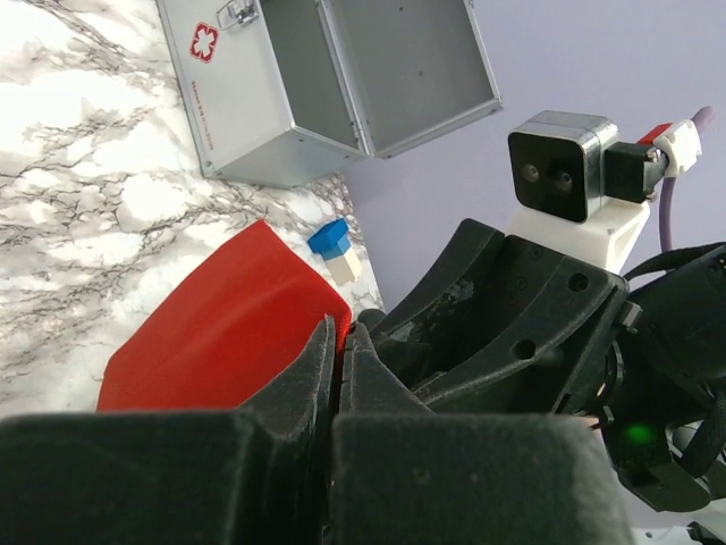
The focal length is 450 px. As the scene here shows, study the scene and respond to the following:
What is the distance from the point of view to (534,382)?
176mm

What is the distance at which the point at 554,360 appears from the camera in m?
0.17

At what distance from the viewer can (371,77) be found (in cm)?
55.2

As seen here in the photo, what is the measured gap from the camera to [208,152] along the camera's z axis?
447 millimetres

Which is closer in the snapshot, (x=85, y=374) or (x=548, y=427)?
(x=548, y=427)

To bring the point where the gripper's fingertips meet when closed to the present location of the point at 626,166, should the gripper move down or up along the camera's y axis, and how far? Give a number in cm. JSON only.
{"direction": "up", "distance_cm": 6.5}

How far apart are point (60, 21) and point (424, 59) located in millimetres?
362

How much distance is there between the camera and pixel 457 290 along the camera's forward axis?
19.9 centimetres

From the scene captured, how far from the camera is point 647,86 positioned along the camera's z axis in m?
0.58

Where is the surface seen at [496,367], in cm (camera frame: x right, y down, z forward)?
(4.7, 3.2, 16.1)

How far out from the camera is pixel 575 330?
6.65 inches

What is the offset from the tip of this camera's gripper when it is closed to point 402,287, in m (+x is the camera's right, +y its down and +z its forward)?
(0.069, -0.002, 0.625)

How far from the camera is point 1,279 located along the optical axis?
274mm

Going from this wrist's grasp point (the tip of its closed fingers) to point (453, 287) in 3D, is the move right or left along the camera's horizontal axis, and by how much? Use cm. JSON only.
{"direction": "right", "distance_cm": 4.5}

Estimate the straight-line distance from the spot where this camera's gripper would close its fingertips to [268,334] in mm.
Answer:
46

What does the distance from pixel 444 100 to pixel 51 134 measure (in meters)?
0.38

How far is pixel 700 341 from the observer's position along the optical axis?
20.7cm

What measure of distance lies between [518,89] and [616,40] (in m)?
0.13

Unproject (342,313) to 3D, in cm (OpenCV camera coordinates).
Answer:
(-0.9, 1.3, 16.1)

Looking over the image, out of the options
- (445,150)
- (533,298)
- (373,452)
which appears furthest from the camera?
(445,150)

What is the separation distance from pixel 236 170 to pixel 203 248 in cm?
9.2

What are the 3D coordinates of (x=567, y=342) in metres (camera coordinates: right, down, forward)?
(0.078, 0.025, 0.170)

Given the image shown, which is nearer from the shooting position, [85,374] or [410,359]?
[410,359]

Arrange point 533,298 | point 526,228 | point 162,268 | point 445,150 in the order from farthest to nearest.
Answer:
point 445,150 > point 162,268 > point 526,228 > point 533,298

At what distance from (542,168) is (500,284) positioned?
55 mm

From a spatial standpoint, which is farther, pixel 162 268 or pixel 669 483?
pixel 162 268
